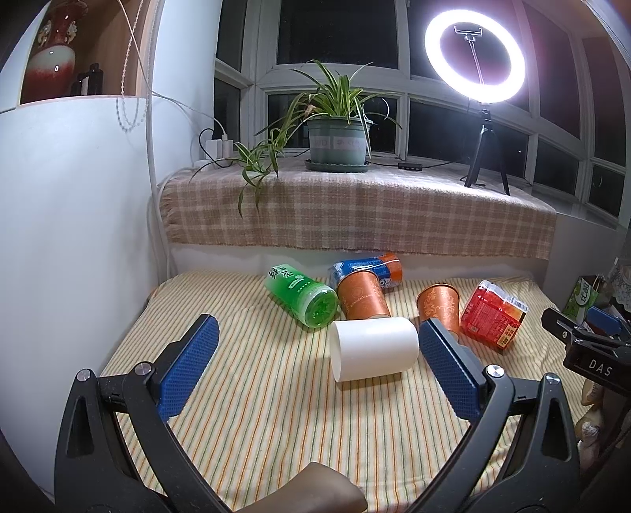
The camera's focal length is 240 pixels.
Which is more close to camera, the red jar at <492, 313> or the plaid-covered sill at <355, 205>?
red jar
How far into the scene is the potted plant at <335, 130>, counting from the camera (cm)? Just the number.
45.8
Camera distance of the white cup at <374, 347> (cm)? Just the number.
24.3
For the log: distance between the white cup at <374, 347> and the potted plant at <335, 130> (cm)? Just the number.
41.4
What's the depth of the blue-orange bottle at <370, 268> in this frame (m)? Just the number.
0.407
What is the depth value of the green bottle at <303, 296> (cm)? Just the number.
33.8
